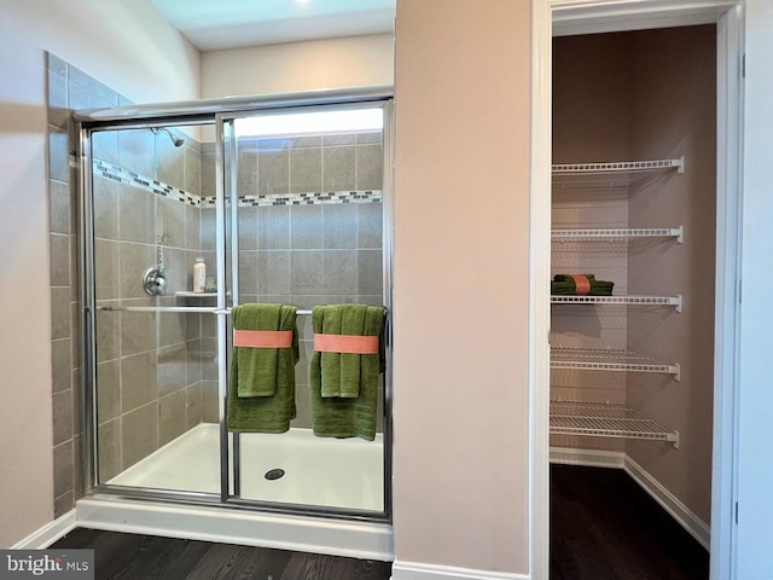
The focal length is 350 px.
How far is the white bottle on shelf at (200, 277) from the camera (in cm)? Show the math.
Edge pixels: (200, 256), (199, 293)
Actual size ≈ 24.6 cm
Apparent size = √((200 - 199)² + (293 - 256)²) = 37 px
Distance = focal length × actual size / apparent size = 350 × 24.6 / 37 = 232.7 cm
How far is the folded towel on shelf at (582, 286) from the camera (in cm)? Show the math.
Edge pixels: (551, 285), (614, 285)
Actual size ≈ 35.0 cm
Apparent size = 614 - 551 = 63 px
Distance = focal length × actual size / apparent size = 350 × 35.0 / 63 = 194.4 cm
